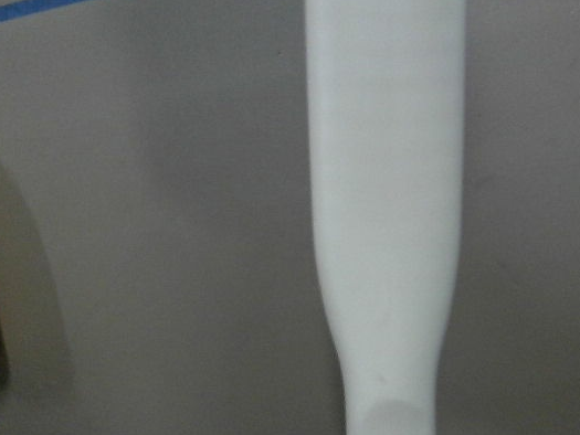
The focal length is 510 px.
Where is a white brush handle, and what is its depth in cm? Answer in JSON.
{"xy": [382, 30], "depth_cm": 11.9}
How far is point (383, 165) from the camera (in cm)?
12.1
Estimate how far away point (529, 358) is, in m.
0.342
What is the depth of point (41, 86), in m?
0.343
